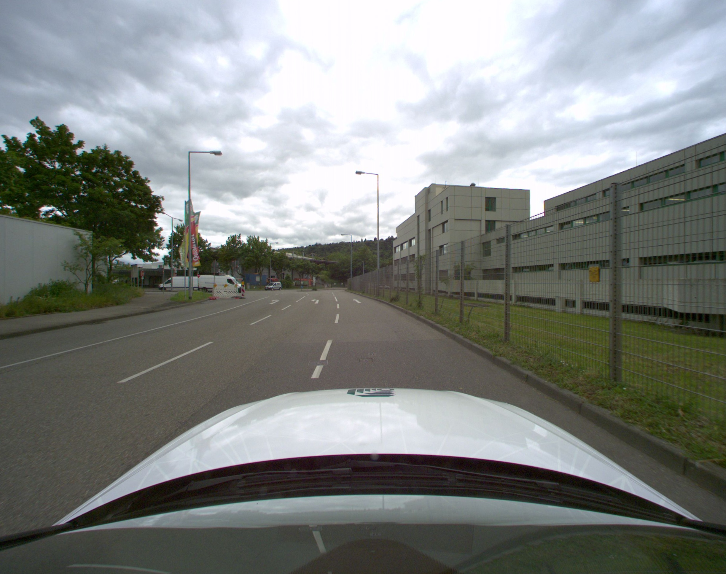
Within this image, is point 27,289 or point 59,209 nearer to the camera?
point 27,289

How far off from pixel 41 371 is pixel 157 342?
8.02 ft

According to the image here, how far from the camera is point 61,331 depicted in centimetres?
1013

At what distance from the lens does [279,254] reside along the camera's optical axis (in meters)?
75.8

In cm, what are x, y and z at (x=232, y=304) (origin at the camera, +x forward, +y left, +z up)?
(2087, 938, -121)

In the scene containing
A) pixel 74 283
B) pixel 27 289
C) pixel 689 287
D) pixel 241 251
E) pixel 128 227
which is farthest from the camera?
pixel 241 251

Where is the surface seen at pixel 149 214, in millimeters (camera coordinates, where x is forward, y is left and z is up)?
(21459, 15777, 5343)

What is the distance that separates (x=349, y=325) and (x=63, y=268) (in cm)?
1791

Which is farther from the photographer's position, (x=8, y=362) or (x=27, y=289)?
(x=27, y=289)

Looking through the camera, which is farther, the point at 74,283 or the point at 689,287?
the point at 74,283

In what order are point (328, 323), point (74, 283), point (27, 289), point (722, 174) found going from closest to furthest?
point (722, 174) → point (328, 323) → point (27, 289) → point (74, 283)

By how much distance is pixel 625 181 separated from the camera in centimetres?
332

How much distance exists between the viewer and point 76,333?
9.51 meters

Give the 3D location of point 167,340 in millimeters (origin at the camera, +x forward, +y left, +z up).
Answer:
(8091, 5392, -1439)

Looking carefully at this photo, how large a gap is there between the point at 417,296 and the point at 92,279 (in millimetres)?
19173

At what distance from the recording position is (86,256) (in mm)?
17207

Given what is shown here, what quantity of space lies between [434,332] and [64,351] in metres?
9.37

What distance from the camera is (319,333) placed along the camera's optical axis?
8617mm

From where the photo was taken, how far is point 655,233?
20.1 m

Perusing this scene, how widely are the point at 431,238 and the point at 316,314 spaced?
40449 mm

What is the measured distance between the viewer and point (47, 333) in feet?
31.6

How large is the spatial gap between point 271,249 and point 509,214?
5085 centimetres

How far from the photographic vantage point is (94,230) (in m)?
20.1
